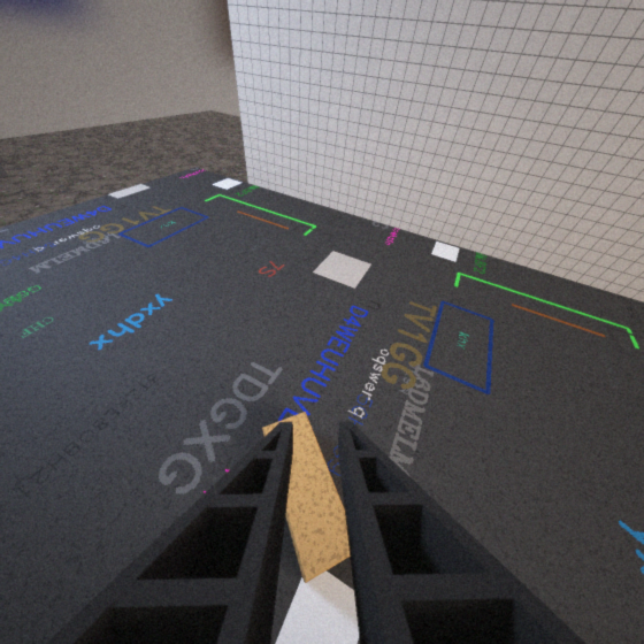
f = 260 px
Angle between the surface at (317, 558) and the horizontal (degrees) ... 0°
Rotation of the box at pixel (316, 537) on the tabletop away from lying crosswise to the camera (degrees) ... 66°
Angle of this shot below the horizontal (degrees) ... 47°
